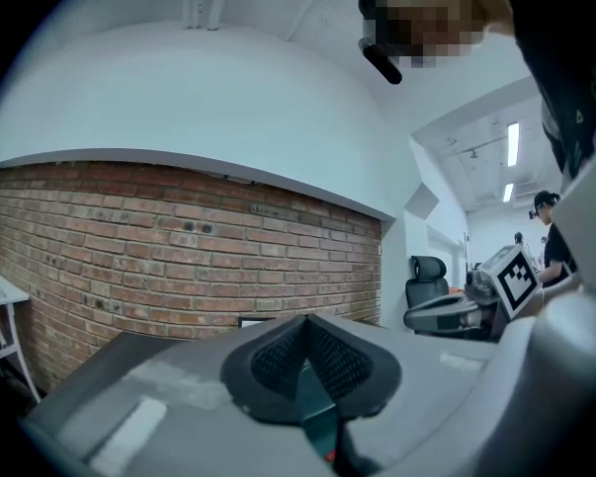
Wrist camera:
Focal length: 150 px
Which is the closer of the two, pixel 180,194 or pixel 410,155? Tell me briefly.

Pixel 180,194, I think.

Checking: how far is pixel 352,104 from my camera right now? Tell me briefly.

I'd estimate 34.8 inches.

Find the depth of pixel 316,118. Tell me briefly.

Around 26.7 inches.

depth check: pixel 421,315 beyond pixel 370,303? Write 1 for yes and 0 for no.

0

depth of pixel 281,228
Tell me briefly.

Estimated at 26.1 inches.

